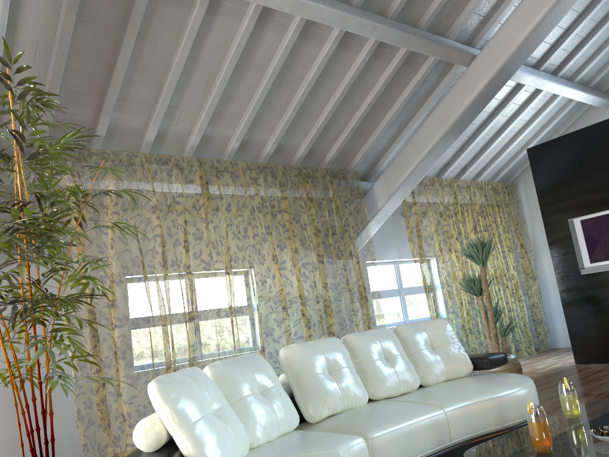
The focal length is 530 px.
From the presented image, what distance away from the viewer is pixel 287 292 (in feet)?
34.1

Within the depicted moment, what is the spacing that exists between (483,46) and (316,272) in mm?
5391

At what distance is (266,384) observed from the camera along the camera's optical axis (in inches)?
105

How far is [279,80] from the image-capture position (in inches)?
189

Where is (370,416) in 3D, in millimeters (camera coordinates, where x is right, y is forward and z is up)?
(336, 2669, -953)

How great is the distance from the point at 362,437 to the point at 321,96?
357cm

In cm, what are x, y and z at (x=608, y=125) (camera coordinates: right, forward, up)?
(331, 576, 113)

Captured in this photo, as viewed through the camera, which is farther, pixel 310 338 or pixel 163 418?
pixel 310 338

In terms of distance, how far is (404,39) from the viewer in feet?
15.3

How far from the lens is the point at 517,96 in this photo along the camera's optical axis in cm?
650

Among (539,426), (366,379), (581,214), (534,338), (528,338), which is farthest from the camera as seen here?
(528,338)

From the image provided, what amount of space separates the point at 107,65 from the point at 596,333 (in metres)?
5.63

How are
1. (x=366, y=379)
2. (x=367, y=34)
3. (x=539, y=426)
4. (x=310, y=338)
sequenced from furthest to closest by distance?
(x=310, y=338) > (x=367, y=34) > (x=366, y=379) > (x=539, y=426)

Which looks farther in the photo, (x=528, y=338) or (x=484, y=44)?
(x=528, y=338)

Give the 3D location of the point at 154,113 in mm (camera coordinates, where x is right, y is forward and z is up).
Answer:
(-1267, 4469, 975)

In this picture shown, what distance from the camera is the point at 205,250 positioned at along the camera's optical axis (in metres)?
10.1

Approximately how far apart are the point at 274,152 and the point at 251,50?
136cm

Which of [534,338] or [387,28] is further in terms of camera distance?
[534,338]

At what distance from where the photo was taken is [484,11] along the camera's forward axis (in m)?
5.17

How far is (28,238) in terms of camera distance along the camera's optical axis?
2964 mm

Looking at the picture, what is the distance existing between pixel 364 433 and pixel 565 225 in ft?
15.4

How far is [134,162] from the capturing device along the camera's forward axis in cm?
1010

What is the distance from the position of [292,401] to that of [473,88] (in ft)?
12.3
